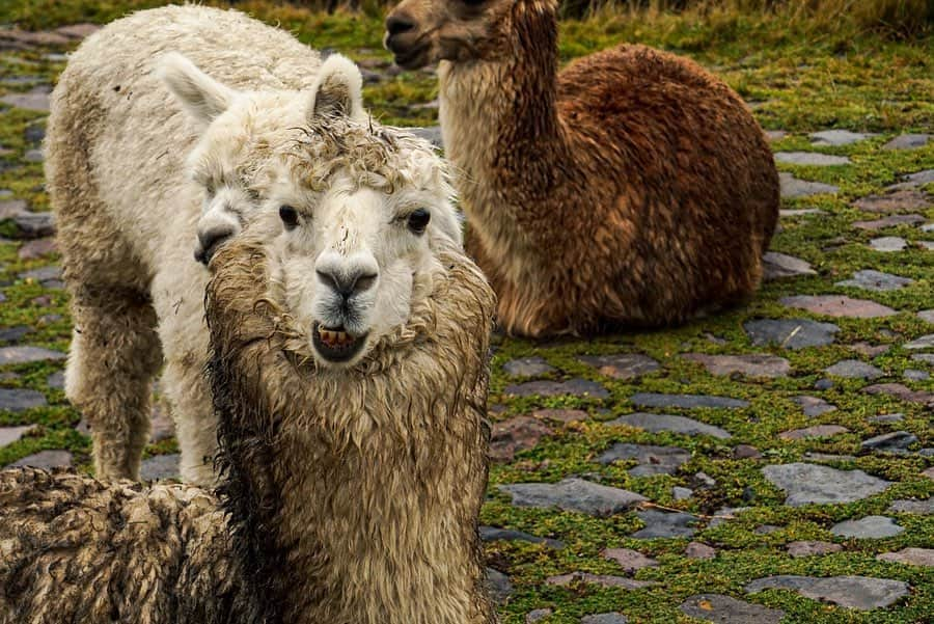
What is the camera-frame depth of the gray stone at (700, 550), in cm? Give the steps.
Opposite edges: (685, 548), (715, 555)
Physical size parallel to the image plane ~ 8.5 cm
Size in pixels = sqrt((715 - 685)**2 + (555 - 548)**2) = 31 px
Focal length ~ 1500 px
Depth = focal length * physical size / size in pixels = 1500 * 8.5 / 31 = 411.3 cm
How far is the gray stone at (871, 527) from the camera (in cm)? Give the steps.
Opposite edges: (831, 528), (903, 528)
Physical size parallel to the image plane ~ 20.3 cm
Size in pixels = 903 - 831 = 72 px
Depth = focal length * physical size / size in pixels = 1500 * 20.3 / 72 = 422.9 cm
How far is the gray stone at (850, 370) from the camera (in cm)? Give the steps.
Opposite edges: (825, 369), (882, 373)
Physical size parallel to the image plane ~ 21.3 cm
Size in pixels = sqrt((882 - 825)**2 + (373 - 369)**2) = 57 px
Depth = focal length * physical size / size in pixels = 1500 * 21.3 / 57 = 560.5 cm
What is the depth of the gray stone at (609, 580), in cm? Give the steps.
Opposite edges: (546, 579), (659, 583)
Physical size parallel to the image plane ~ 30.8 cm
Size in pixels = sqrt((659 - 546)**2 + (583 - 579)**2) = 113 px
Depth = focal length * physical size / size in pixels = 1500 * 30.8 / 113 = 408.8 cm
